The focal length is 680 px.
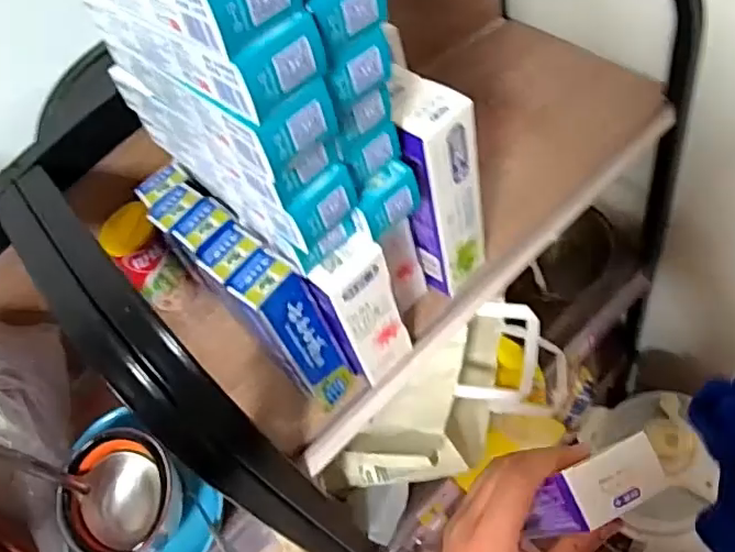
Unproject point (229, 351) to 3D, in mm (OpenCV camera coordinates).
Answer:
(-149, 78, 712)

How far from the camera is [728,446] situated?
294 mm

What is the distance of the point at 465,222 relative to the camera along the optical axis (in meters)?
0.61

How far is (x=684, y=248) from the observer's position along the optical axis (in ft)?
3.33

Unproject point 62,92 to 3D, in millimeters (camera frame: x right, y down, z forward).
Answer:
(-347, -208, 681)

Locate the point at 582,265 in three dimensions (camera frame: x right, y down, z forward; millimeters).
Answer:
(364, -20, 1105)

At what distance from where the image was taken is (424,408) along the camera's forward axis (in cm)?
72.4

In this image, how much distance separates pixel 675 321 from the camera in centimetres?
119.3

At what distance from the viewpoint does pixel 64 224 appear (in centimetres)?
53.3

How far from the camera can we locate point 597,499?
0.31 meters

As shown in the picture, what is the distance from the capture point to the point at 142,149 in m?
0.65

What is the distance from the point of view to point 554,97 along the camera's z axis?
0.82 meters
